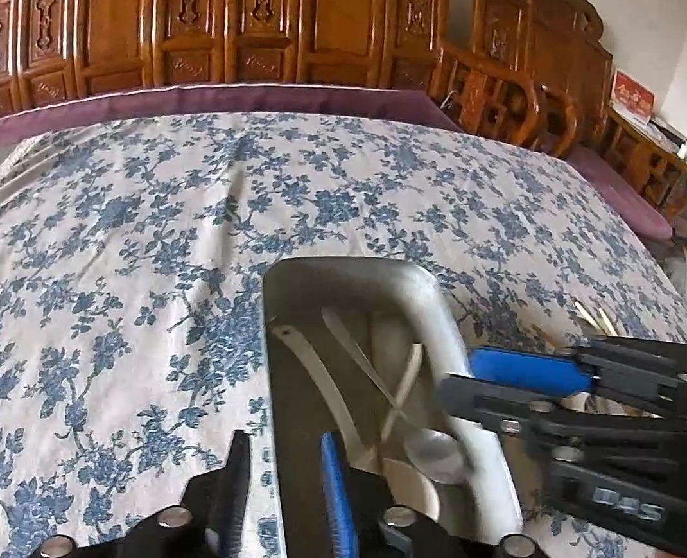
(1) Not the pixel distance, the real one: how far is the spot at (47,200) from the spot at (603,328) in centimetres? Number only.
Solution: 65.7
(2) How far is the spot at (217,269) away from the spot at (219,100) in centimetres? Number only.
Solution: 80.8
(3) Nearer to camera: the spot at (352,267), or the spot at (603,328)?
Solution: spot at (352,267)
